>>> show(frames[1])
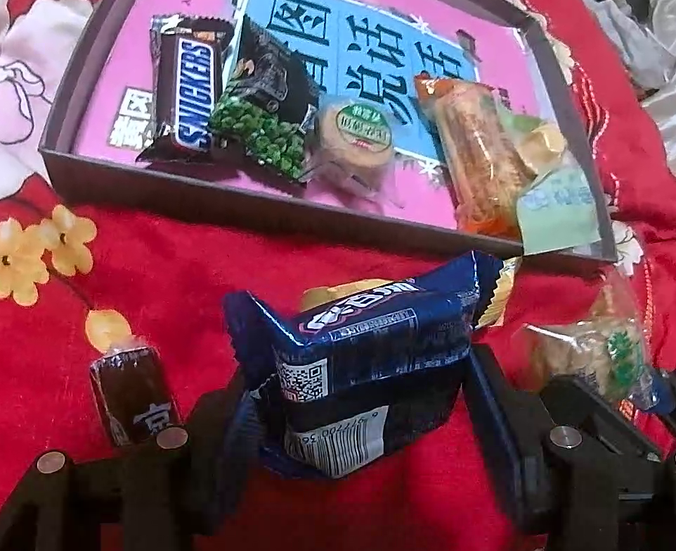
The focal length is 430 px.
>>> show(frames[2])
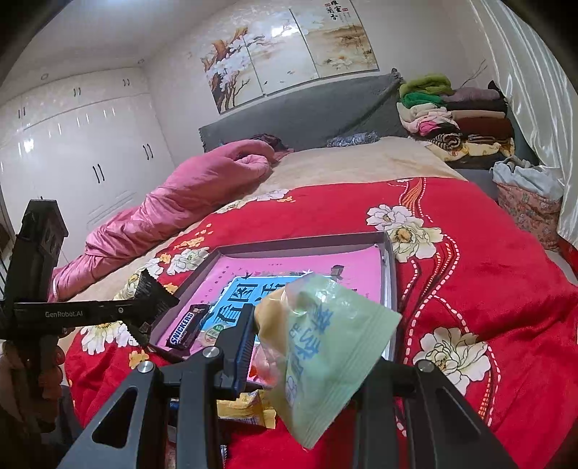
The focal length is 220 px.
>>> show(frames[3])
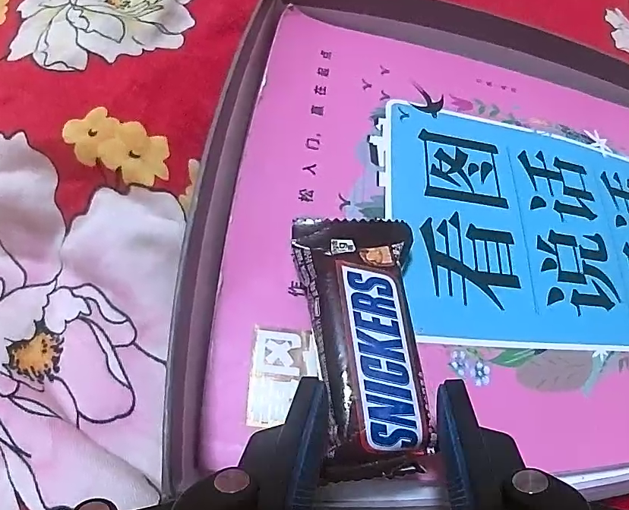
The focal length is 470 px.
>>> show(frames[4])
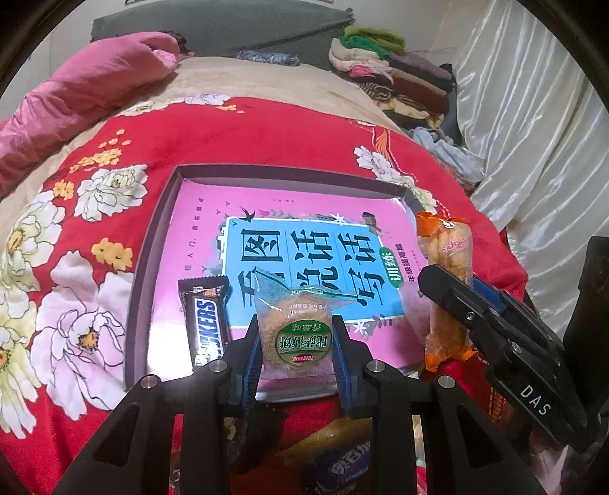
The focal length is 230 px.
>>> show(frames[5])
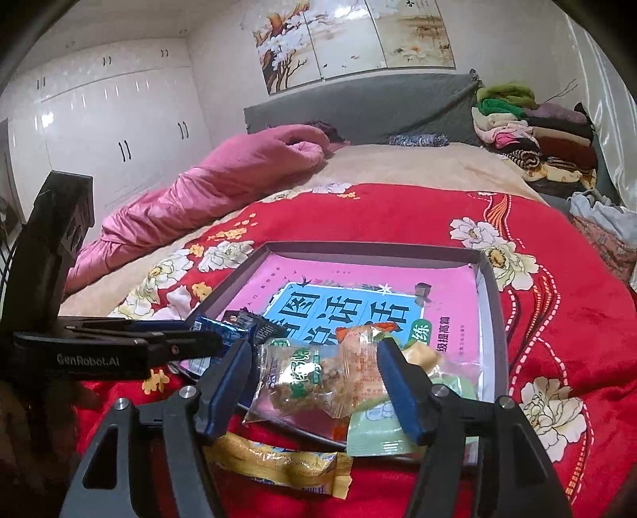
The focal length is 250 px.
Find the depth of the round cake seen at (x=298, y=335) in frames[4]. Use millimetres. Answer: 97 mm
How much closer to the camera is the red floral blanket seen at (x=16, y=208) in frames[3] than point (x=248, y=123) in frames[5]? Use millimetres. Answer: 1902 mm
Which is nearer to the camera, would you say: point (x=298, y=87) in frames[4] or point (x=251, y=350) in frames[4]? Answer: Point (x=251, y=350) in frames[4]
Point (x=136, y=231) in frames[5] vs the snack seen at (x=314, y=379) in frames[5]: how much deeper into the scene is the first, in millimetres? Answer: 480 mm
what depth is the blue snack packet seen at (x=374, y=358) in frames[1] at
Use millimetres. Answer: 98 mm
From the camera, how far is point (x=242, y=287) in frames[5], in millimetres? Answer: 321 mm
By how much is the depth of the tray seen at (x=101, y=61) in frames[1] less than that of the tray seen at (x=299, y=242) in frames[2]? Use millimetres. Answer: 196 mm
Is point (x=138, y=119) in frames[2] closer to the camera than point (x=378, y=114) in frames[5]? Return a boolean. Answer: False
